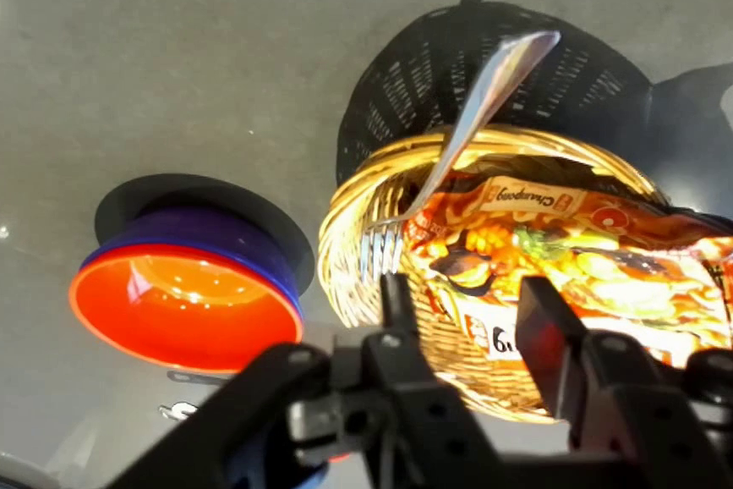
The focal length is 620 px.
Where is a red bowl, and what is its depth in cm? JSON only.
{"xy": [170, 300], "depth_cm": 42.9}
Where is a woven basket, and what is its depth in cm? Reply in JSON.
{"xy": [496, 389], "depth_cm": 36.7}
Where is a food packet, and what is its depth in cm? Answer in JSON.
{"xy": [631, 255], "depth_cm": 24.7}
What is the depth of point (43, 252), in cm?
43.6
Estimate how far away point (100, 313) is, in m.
0.400
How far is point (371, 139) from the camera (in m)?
0.328
